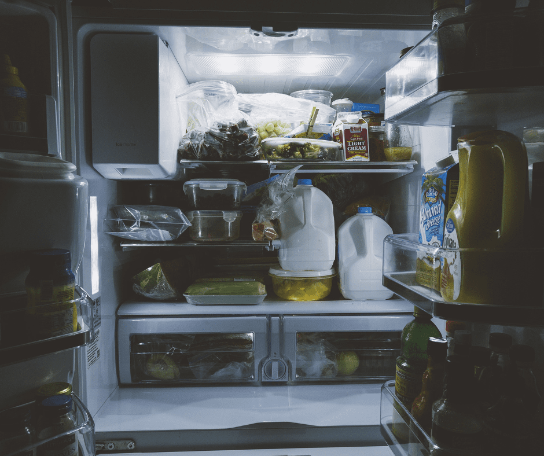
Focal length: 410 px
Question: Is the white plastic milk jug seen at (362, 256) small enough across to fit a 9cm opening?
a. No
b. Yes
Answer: a. No

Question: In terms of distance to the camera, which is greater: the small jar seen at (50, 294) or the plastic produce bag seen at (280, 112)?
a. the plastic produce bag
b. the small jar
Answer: a. the plastic produce bag

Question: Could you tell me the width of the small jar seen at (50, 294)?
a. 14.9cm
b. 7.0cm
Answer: b. 7.0cm

